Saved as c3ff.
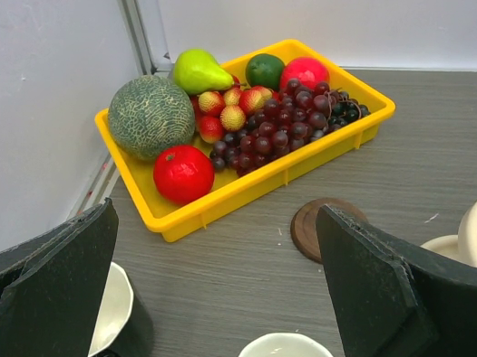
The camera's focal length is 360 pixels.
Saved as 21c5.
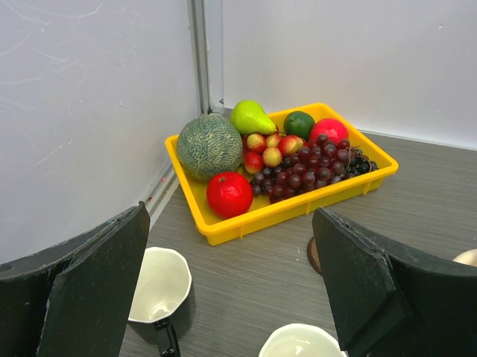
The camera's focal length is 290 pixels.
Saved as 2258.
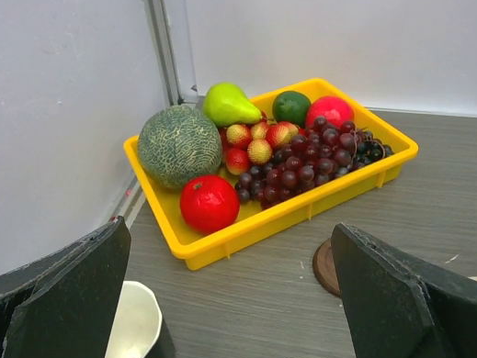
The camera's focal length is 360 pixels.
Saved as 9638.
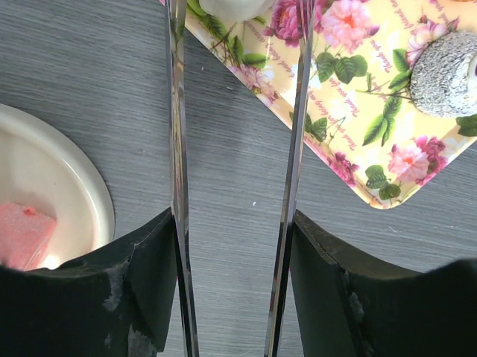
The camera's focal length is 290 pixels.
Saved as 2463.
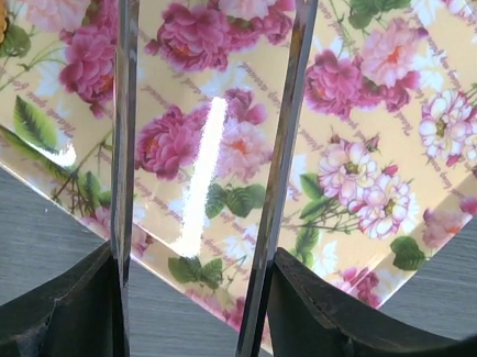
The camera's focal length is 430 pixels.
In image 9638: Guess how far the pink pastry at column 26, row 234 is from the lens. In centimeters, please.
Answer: 18.9
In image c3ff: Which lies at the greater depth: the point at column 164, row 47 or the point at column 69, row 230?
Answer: point at column 164, row 47
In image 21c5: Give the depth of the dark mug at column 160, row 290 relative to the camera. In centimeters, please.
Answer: 35.9
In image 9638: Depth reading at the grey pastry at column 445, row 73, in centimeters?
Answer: 18.3
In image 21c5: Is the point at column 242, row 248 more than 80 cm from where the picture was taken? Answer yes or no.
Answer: No.
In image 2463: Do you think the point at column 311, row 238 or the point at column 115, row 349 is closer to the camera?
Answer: point at column 115, row 349
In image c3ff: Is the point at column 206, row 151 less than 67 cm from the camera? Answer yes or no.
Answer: Yes.
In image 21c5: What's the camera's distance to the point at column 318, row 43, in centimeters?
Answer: 62.3
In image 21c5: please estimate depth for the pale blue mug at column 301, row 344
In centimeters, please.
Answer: 26.8
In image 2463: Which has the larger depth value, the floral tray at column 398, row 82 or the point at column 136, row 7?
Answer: floral tray at column 398, row 82
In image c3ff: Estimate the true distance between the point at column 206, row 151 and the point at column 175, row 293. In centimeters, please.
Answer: 21.2
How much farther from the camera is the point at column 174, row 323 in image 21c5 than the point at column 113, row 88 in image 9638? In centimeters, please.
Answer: 11.8
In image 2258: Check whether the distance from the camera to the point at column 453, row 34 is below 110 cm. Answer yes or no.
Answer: Yes.
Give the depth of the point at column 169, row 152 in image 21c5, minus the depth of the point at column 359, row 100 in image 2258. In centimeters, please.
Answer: -17.8
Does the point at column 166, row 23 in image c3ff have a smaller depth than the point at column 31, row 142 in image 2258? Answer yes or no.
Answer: No.
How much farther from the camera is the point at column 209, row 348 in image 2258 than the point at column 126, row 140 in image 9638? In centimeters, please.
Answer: 17.4
